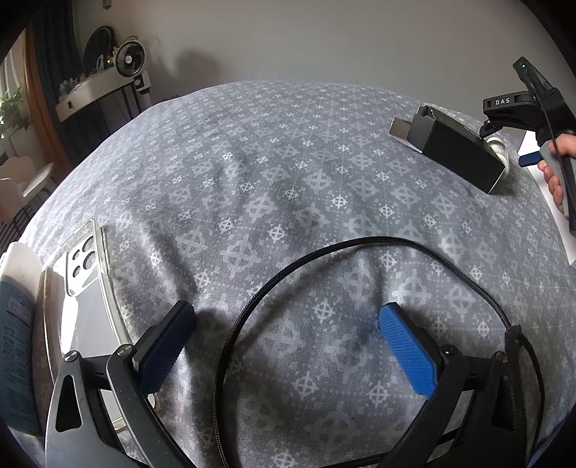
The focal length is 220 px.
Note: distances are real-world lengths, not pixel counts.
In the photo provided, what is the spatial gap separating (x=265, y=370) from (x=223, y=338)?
27 millimetres

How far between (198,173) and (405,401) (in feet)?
0.711

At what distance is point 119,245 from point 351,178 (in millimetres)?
185

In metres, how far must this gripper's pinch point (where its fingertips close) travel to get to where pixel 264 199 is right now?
0.066

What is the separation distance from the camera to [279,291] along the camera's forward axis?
11.6 centimetres

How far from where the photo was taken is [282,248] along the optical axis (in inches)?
5.12

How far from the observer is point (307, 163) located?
0.576 ft

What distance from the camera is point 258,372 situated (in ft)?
0.297

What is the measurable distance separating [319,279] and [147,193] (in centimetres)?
15.8

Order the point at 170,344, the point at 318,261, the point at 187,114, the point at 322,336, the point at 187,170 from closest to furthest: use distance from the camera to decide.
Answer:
the point at 170,344 → the point at 322,336 → the point at 318,261 → the point at 187,170 → the point at 187,114

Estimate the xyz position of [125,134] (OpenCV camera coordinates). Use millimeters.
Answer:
(-311, -204, 314)

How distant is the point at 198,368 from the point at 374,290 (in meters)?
0.102

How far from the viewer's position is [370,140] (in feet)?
0.655

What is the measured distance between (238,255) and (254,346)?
0.177ft

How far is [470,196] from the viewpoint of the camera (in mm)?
144

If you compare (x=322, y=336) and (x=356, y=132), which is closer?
(x=322, y=336)

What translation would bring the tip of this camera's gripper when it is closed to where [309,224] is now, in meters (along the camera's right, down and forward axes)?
(0.016, -0.043, 0.010)

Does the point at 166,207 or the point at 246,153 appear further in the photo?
the point at 246,153

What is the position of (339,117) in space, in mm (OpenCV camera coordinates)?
(68, -150, 240)

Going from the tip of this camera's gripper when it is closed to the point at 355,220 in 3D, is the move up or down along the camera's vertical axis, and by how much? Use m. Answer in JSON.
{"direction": "up", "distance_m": 0.046}

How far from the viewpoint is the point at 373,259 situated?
12.4cm

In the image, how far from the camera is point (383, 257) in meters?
0.124

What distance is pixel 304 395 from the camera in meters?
0.083

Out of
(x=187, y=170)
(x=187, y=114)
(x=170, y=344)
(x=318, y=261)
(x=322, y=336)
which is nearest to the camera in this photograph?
(x=170, y=344)

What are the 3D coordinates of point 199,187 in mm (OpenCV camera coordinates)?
(-68, -41, 164)

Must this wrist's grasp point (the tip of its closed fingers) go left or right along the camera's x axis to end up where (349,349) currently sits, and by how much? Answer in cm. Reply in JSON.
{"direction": "right", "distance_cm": 3.2}
